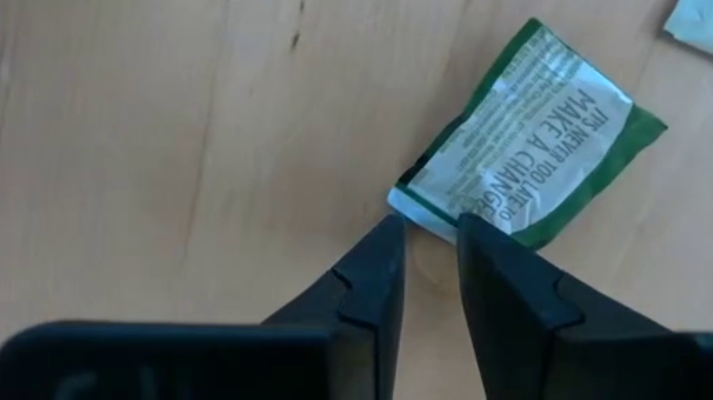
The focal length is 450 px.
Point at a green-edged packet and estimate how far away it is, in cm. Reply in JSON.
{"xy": [523, 173], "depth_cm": 10.1}
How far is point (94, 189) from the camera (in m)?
0.095
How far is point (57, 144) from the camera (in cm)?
9.2
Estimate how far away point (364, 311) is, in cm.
6.1
